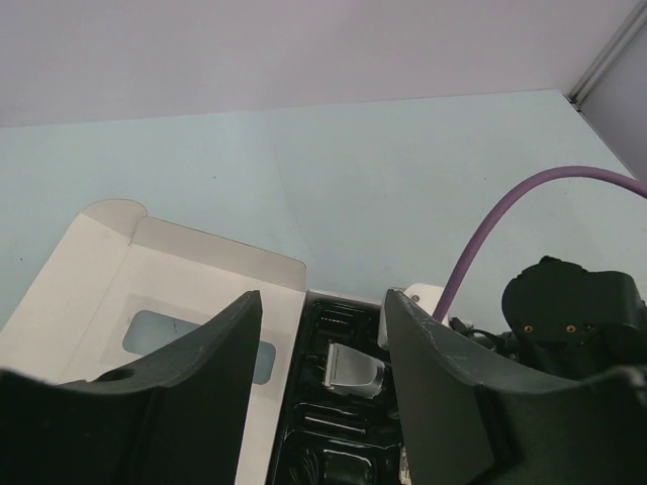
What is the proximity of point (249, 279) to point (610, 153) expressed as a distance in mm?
758

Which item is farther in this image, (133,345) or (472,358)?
(133,345)

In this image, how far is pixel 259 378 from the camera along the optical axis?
407 mm

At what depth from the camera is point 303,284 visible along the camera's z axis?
1.485 ft

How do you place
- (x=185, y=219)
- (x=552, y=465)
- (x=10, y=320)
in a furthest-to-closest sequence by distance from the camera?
1. (x=185, y=219)
2. (x=10, y=320)
3. (x=552, y=465)

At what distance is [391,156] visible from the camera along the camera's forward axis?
688 mm

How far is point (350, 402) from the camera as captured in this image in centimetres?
42.3

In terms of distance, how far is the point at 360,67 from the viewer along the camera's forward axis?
0.704m

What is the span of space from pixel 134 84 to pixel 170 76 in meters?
0.057

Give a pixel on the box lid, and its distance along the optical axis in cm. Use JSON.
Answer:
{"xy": [152, 283], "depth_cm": 42.0}

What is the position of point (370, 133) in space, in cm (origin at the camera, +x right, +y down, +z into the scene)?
(7.3, -20.9, 71.2)

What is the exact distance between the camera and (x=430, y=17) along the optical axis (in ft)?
2.156

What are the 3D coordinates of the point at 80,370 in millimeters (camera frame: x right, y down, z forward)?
(-239, 116, 369)

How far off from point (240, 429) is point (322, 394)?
0.326 metres

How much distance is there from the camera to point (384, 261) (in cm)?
57.0

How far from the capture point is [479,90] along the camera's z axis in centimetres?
83.1

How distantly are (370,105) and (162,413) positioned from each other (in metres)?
0.765
